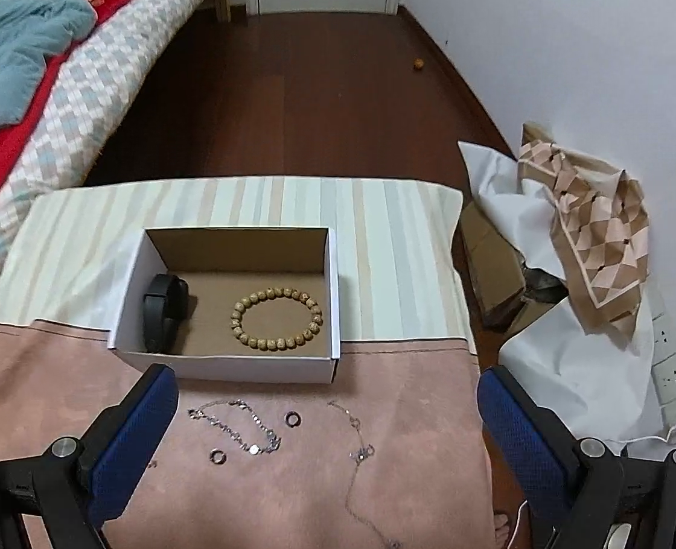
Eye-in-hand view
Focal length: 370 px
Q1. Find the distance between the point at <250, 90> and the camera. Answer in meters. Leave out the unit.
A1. 1.331

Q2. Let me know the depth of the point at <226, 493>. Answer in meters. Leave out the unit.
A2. 0.263

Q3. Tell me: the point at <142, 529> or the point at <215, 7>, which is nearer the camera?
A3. point at <142, 529>

